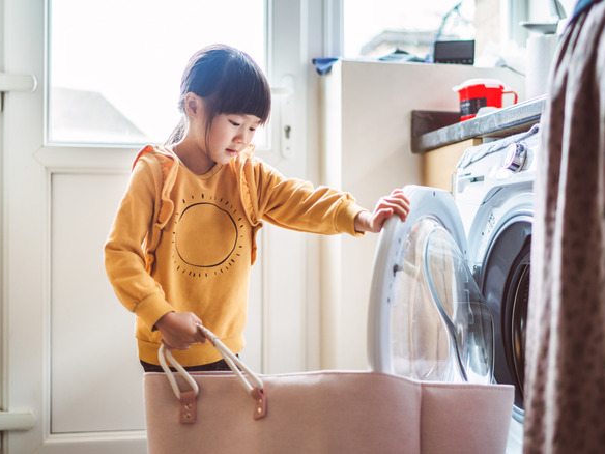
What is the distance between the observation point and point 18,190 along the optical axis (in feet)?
5.37

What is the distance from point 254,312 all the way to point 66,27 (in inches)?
40.1

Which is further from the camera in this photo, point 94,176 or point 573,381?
point 94,176

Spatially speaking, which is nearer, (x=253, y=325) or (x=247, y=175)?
(x=247, y=175)

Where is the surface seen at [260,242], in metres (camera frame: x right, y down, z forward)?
(-0.13, 0.05, 1.78)

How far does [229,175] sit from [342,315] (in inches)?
24.5

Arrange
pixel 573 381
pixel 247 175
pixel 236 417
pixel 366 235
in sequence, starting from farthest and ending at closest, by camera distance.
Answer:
pixel 366 235 > pixel 247 175 > pixel 236 417 > pixel 573 381

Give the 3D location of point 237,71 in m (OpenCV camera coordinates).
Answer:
(-0.12, -0.29, 1.09)

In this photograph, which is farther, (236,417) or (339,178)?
(339,178)

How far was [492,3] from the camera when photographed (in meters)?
1.98

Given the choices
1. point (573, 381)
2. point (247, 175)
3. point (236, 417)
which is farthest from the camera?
point (247, 175)

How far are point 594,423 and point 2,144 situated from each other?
1.64 m

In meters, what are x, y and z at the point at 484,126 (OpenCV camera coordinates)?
(0.39, -0.21, 1.24)

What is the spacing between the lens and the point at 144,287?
0.93m

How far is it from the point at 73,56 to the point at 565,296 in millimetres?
1589

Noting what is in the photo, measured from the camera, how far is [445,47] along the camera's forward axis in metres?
1.73

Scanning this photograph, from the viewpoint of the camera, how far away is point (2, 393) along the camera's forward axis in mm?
1639

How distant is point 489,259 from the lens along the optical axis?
44.5 inches

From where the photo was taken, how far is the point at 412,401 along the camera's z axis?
780mm

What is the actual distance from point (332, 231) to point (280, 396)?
0.39 meters

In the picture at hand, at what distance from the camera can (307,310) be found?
5.96 feet

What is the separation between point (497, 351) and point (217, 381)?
24.5 inches

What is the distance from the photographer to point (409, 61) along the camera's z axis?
5.64 feet
